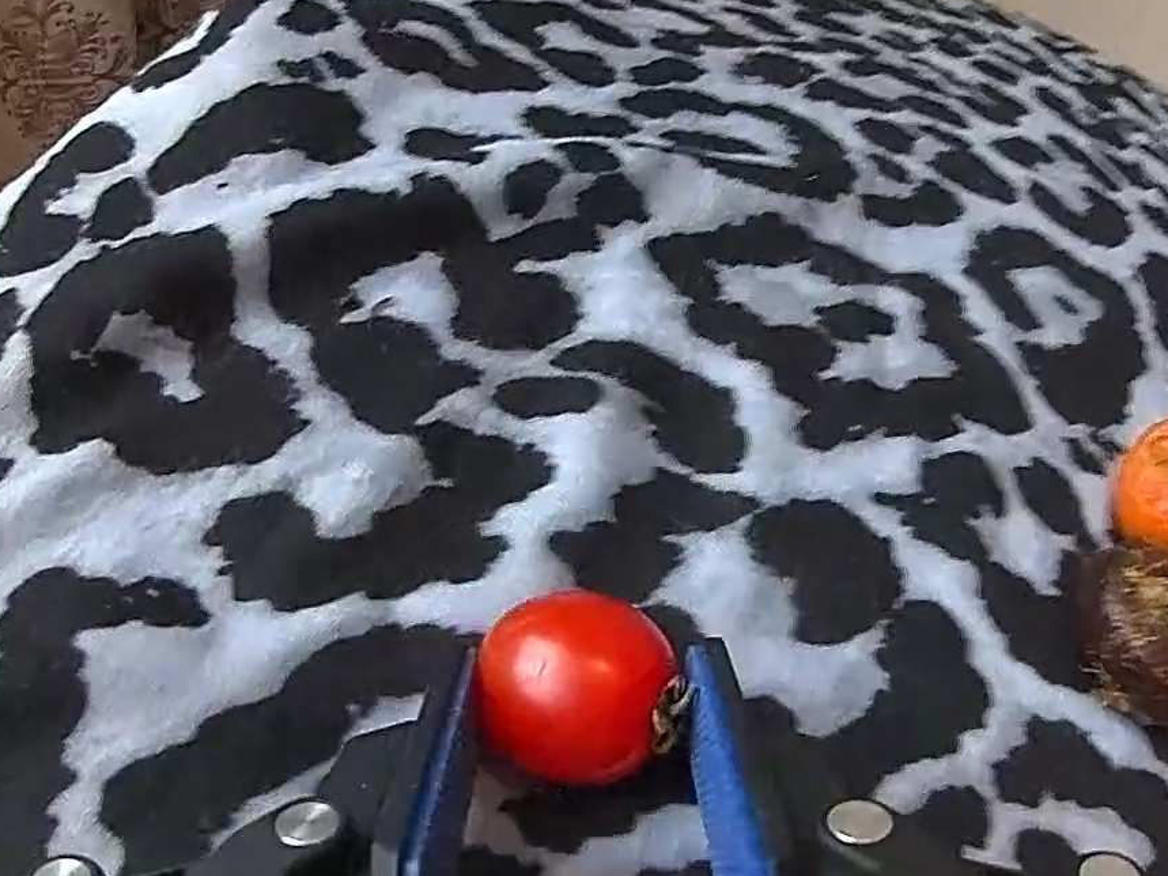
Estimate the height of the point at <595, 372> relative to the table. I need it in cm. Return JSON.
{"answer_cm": 0.0}
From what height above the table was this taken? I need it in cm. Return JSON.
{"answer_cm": 12.5}
